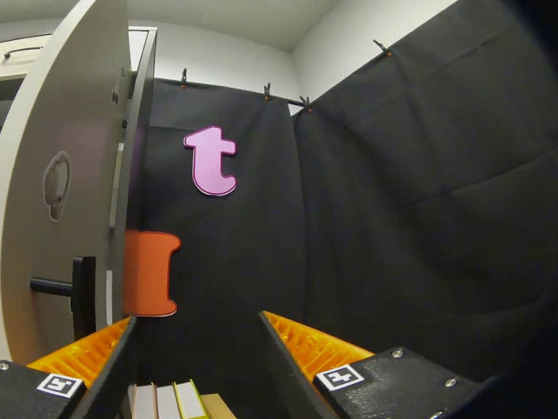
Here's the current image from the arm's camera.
> I want to know how far the surface at [120, 307] is from the camera. No need to be exact.
I'd estimate 9 in.
> Check if the surface at [318, 262] is closer to camera than the surface at [83, 262]. True or false?
False
> For this image, determine the depth of the surface at [45, 152]. No need to be exact.
4 in from the camera.
> In this picture, how far from the camera is the surface at [153, 318]? No need to be exact.
Somewhere near 26 in.
